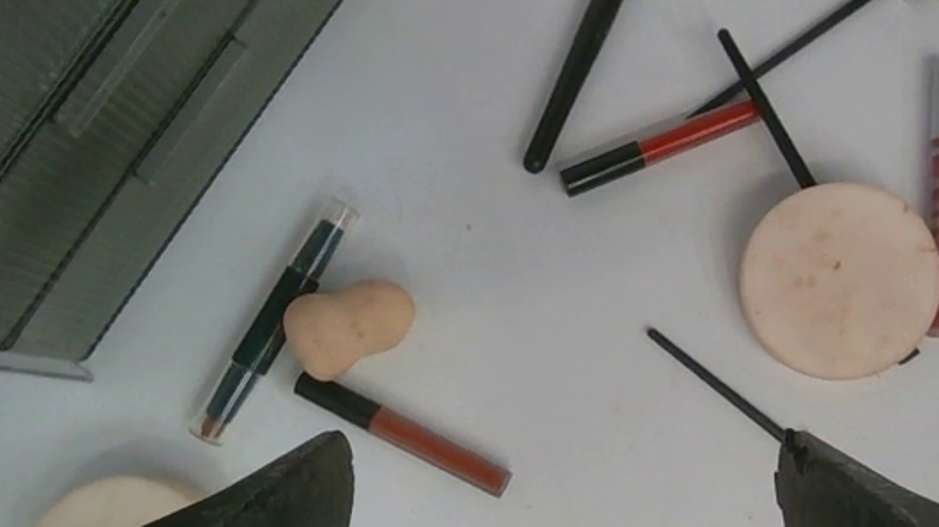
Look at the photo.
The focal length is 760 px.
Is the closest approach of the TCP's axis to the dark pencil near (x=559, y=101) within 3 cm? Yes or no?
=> No.
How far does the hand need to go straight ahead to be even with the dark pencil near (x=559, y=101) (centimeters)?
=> 23.6 cm.
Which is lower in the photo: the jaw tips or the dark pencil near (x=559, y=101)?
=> The jaw tips.
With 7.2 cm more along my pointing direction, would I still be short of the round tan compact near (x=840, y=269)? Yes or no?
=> Yes.
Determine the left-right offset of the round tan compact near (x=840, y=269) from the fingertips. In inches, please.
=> 4.8 in to the right.
